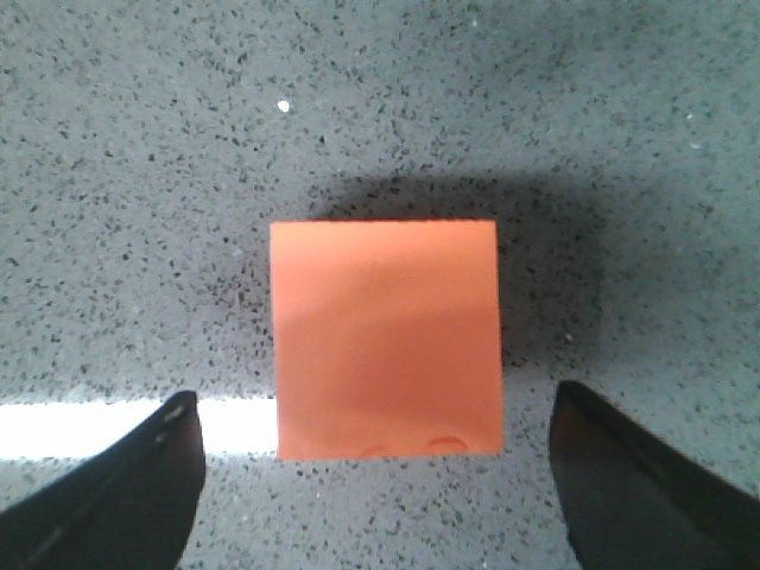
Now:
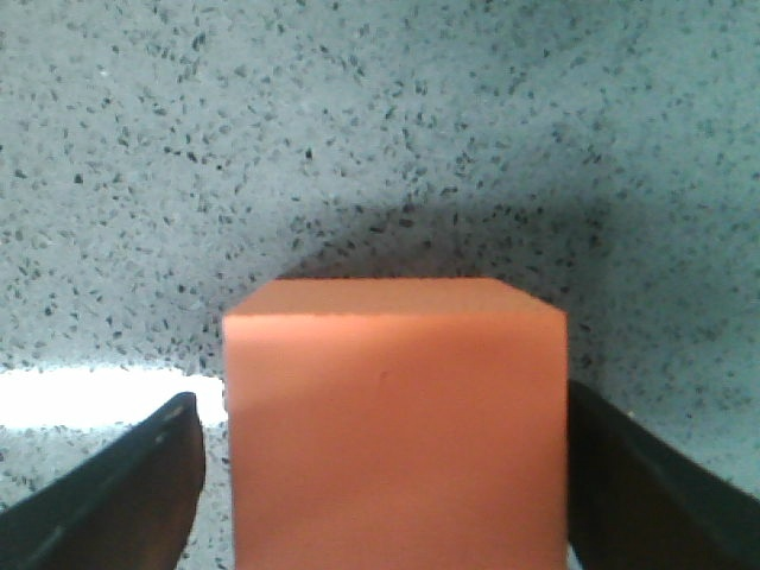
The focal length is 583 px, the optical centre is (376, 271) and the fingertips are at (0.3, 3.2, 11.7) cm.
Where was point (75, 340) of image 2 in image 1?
[145, 278]
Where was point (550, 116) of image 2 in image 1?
[500, 111]
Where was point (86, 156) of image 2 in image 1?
[157, 141]
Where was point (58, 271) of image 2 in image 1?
[134, 226]
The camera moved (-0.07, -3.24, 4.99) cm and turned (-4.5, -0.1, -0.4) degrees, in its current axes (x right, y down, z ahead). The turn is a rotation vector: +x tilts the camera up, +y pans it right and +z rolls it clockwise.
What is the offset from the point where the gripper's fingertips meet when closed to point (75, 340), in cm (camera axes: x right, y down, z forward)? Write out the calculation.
Match in image 1: (145, 278)
Lens distortion: small
With the camera's turn undone = (145, 278) rotated by (4.5, 0.1, 0.4) degrees = (146, 231)
Parallax in y = 231 - 340 = -109 px
Pixels from centre = 231 - 271 = -40 px
Depth = (focal length * move down - pixels from centre * move ahead) / parallax = (583 * (-3.24) - (-40) * 4.99) / (-109) = (-1888.92 - (-199.6)) / (-109) = -1689.32 / (-109) = 15.5 cm
Right of the camera = (x - centre x) * depth / focal length = (75 - 376) * 15.5 / 583 = -8.0 cm
Down from the camera = (y - centre y) * depth / focal length = (340 - 271) * 15.5 / 583 = 1.8 cm
Offset = (right, down, depth) - fingertips = (-8.0, 1.8, 15.5) - (0.3, 3.2, 11.7) = (-8.3, -1.4, 3.8) cm
Between the fingers? no
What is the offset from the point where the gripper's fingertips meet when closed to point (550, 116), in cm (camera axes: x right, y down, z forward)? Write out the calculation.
Match in image 1: (500, 111)
Lens distortion: small
With the camera's turn undone = (500, 111) rotated by (4.5, 0.1, 0.4) degrees = (506, 61)
Parallax in y = 61 - 116 = -55 px
Pixels from centre = 61 - 271 = -210 px
Depth = (focal length * move down - pixels from centre * move ahead) / parallax = (583 * (-3.24) - (-210) * 4.99) / (-55) = (-1888.92 - (-1047.9)) / (-55) = -841.02 / (-55) = 15.3 cm
Right of the camera = (x - centre x) * depth / focal length = (550 - 376) * 15.3 / 583 = 4.6 cm
Down from the camera = (y - centre y) * depth / focal length = (116 - 271) * 15.3 / 583 = -4.1 cm
Offset = (right, down, depth) - fingertips = (4.6, -4.1, 15.3) - (0.3, 3.2, 11.7) = (4.3, -7.3, 3.6) cm
Between the fingers? no
